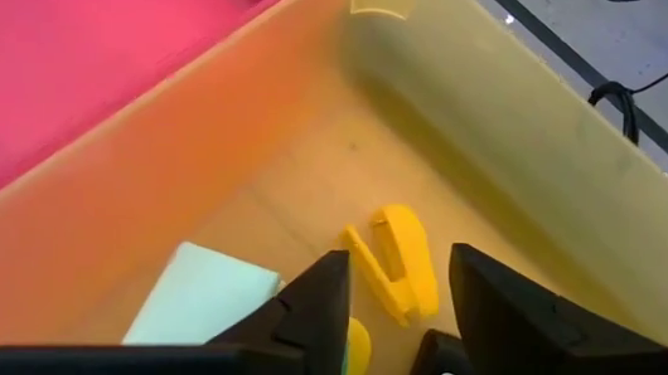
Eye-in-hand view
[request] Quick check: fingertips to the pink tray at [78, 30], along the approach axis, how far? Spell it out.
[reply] seventy-seven millimetres
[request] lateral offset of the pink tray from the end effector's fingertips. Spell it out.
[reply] left: one hundred twenty-three millimetres
